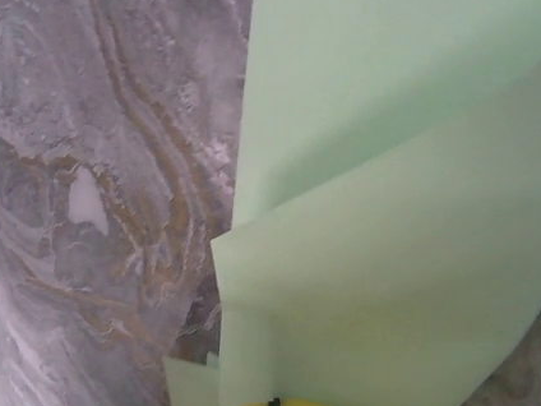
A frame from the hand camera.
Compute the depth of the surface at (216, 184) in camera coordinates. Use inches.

4.3

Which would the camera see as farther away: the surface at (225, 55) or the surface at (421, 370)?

surface at (225, 55)

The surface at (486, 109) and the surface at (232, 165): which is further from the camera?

surface at (232, 165)

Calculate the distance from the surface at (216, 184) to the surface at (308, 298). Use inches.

1.4

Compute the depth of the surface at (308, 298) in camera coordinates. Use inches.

3.4

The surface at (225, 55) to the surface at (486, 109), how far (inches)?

2.2

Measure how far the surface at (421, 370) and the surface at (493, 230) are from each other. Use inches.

1.0

